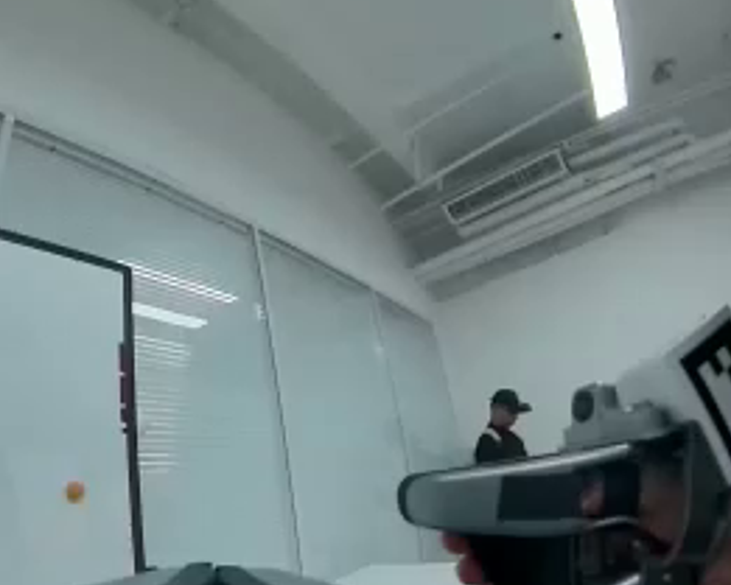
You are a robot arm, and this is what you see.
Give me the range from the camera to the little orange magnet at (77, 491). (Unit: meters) About 0.493 meters.
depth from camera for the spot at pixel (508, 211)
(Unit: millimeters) About 3444 millimeters.
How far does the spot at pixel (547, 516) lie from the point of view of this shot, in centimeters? About 17.2 centimeters.
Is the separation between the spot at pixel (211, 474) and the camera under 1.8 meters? Yes.
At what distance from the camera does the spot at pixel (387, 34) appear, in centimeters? About 248.5 centimeters.
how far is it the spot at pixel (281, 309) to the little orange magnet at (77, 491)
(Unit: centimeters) About 141.9 centimeters.
